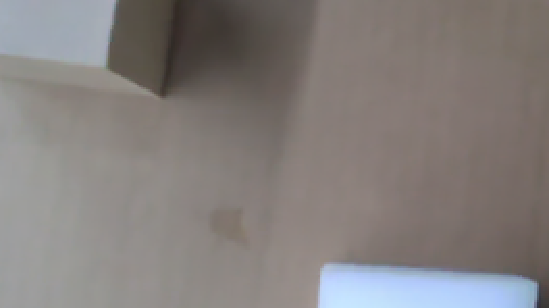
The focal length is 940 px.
checking depth order, point (462, 296) or point (144, 232) nearer the camera? point (462, 296)
Is point (437, 250) out past 0.45 metres from the camera? No
Distance, point (462, 296) to point (427, 96)? [metres] Just the number. 0.076
Please give distance of point (236, 215) from point (252, 288). [metres] Just the number. 0.026
If I'm looking through this camera, how far away is point (427, 96)? [metres] Just the number. 0.327
